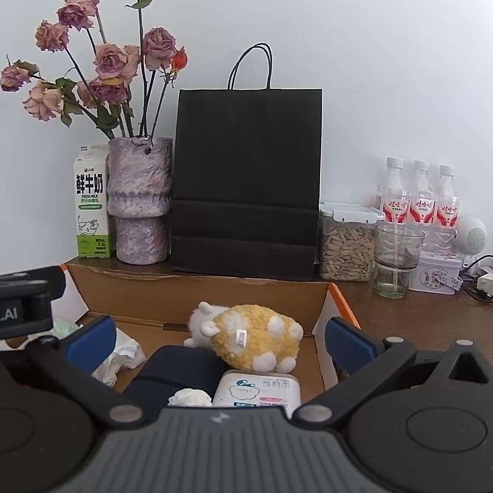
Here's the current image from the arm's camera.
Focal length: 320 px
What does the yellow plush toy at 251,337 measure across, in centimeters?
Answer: Something like 5.2 centimeters.
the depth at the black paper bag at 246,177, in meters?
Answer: The black paper bag at 246,177 sits about 0.531 meters away.
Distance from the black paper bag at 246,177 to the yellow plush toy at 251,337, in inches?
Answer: It's about 13.8 inches.
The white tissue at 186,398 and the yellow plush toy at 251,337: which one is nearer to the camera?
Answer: It looks like the white tissue is nearer.
